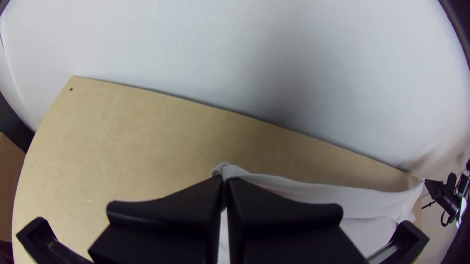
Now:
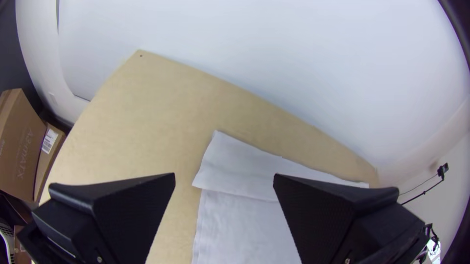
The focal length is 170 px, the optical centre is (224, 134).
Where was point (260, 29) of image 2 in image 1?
out of view
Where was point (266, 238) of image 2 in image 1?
out of view
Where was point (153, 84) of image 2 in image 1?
[79, 156]
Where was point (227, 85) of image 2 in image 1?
[232, 121]
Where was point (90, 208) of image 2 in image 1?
on the gripper
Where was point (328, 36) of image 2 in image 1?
out of view
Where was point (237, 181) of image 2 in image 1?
out of view
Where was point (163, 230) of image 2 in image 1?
out of view
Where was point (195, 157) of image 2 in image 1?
out of view
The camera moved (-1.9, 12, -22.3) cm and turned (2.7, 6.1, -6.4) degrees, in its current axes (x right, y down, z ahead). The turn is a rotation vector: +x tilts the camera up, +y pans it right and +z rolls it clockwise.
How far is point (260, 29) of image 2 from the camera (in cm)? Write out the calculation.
In image 1: out of view, so can't triangulate
Depth by eye ~ 31.9 cm
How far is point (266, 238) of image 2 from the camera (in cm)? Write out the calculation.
In image 1: out of view, so can't triangulate
Depth by eye ~ 26.4 cm
